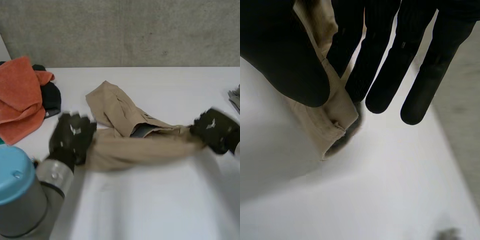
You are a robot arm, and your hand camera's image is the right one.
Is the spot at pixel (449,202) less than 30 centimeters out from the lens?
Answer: no
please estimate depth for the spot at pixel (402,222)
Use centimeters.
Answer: 28.6
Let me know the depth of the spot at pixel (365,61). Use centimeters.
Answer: 13.3
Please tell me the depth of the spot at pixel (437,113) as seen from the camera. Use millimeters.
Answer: 647
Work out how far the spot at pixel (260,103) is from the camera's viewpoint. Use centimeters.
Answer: 19.6
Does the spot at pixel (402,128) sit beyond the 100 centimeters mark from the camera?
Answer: no
